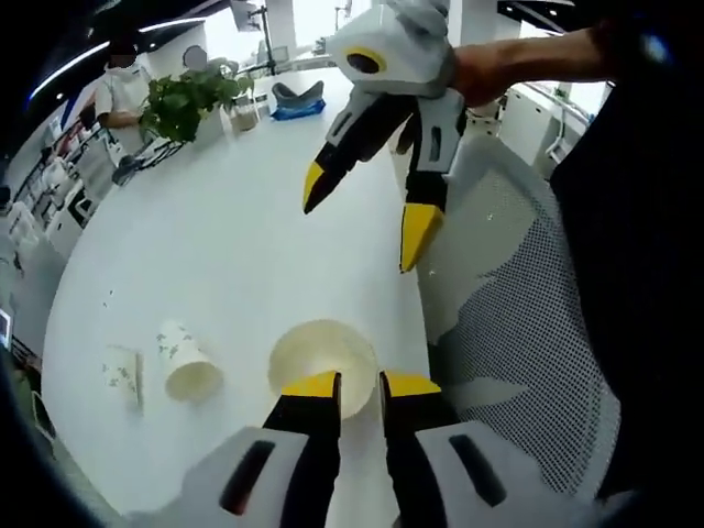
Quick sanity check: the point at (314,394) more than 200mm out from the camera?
No

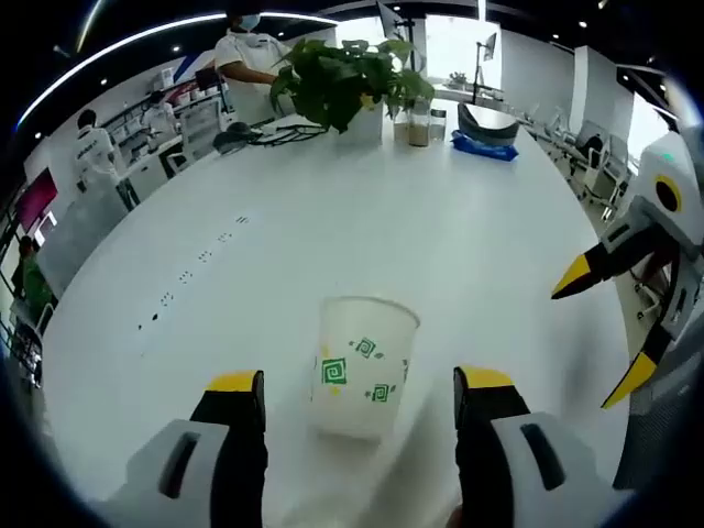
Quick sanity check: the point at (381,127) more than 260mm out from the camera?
Yes

